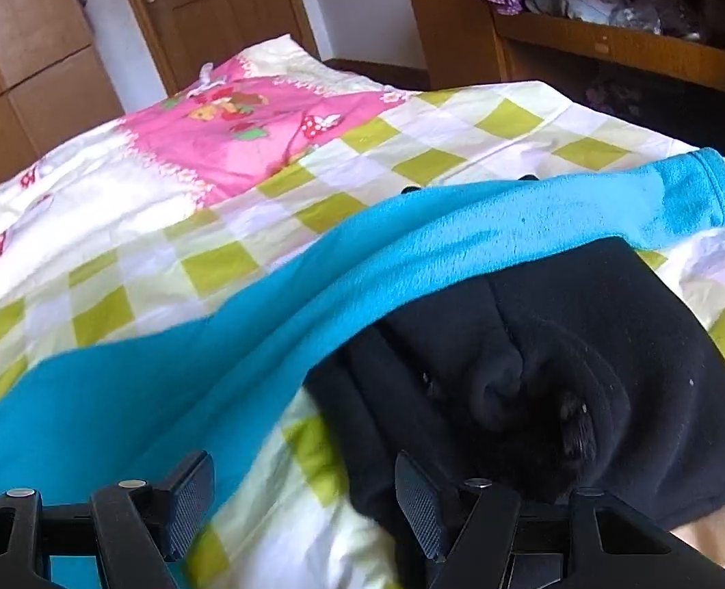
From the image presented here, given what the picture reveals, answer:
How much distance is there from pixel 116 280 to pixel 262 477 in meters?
0.27

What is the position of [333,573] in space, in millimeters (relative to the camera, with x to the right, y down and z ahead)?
(-11, 124, 204)

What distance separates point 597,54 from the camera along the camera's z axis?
2.740 ft

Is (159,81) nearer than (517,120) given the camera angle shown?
No

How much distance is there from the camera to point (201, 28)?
2464mm

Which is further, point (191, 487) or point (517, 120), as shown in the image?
point (517, 120)

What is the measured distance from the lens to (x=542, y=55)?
1.12 meters

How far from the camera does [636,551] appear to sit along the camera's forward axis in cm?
6.8

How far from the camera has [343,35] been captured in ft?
8.88

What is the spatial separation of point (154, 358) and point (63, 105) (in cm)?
210.2

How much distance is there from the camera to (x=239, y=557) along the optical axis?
0.22 m

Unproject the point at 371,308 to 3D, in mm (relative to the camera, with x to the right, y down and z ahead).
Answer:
(4, 6, 231)

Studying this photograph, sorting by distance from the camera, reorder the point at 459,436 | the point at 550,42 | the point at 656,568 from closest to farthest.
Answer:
the point at 656,568
the point at 459,436
the point at 550,42

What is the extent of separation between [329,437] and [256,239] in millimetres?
238

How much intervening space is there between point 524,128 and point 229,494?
1.482 feet

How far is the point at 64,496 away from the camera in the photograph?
24.9 cm

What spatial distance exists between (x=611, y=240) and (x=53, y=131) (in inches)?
89.92

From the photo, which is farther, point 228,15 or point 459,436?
point 228,15

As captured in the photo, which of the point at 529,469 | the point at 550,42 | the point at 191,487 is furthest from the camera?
the point at 550,42

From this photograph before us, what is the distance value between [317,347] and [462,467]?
8.3 cm

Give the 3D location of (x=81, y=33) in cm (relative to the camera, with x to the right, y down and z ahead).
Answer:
(-116.2, -115.8, 174.5)

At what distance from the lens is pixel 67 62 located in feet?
5.80

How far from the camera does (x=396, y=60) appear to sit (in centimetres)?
240.2
